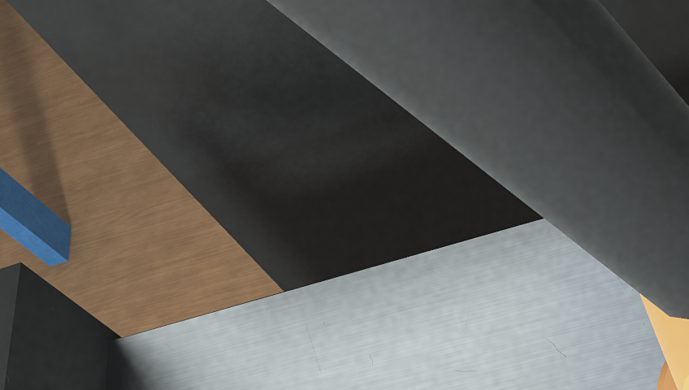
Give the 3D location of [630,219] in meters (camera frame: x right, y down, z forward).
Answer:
(0.091, 0.008, 0.315)

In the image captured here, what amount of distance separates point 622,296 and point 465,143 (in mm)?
370

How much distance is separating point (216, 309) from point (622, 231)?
155.8cm

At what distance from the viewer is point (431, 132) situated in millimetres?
979

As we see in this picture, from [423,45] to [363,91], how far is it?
68.5cm

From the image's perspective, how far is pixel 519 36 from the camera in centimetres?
24.9

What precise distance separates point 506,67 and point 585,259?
1.348 ft

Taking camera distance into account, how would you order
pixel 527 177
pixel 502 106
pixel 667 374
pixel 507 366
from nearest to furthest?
pixel 502 106 → pixel 527 177 → pixel 667 374 → pixel 507 366

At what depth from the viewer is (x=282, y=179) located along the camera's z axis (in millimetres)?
1022

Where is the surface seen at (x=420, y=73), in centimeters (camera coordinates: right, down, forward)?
(1.9, -3.1, 25.0)

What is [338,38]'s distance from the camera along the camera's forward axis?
0.24 m

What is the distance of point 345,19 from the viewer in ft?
0.77

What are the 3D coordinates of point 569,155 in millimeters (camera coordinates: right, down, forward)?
(65, -11, 284)

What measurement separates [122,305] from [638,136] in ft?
5.67

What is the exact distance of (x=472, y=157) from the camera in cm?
29.4

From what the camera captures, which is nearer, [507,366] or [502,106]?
[502,106]

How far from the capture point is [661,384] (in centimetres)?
54.5

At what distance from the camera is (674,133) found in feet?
1.01

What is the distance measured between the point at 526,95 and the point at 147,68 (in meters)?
0.66

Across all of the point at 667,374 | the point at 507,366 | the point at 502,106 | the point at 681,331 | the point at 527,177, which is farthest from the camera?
the point at 507,366

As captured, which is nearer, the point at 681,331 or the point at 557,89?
the point at 557,89

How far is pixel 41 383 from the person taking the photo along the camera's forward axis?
665 mm

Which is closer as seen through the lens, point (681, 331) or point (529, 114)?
point (529, 114)
